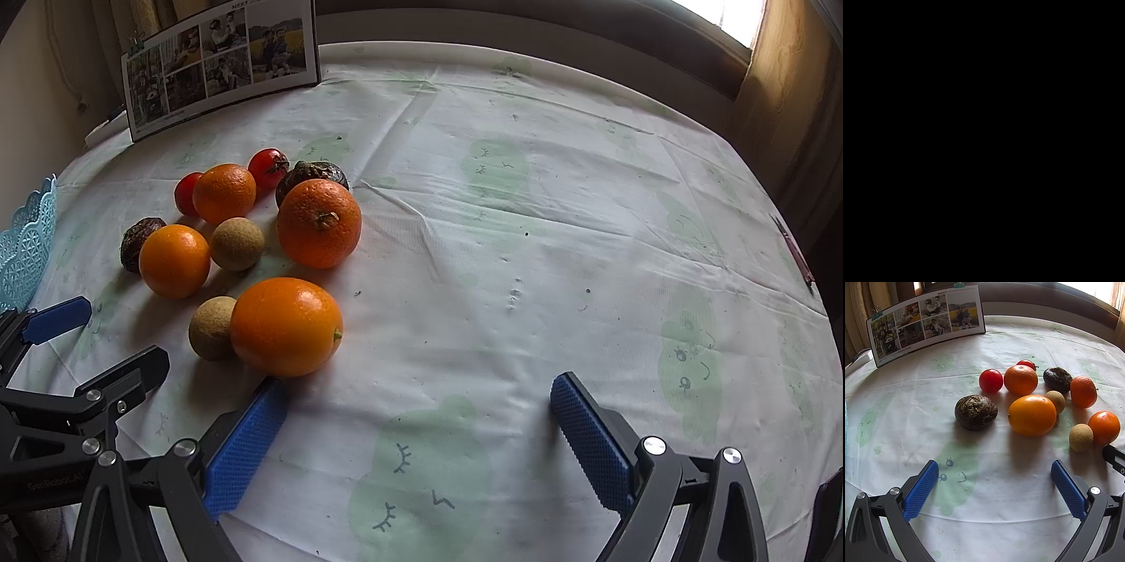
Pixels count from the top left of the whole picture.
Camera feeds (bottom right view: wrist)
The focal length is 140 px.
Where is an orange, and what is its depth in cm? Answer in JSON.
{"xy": [1104, 428], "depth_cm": 10.2}
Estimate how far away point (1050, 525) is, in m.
0.082
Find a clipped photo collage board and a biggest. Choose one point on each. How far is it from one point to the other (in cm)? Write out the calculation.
Clipped photo collage board: at (926, 323), depth ~ 23.3 cm
Biggest: at (1032, 415), depth ~ 11.0 cm
Difference in the image plane ~ 29.2 cm
Depth difference = 23.3 - 11.0 = 12.3 cm
Total distance = sqrt(difference in the image plane**2 + depth difference**2) = sqrt(29.2**2 + 12.3**2) = 31.7 cm
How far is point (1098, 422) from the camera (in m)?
0.109
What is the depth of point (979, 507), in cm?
9.4
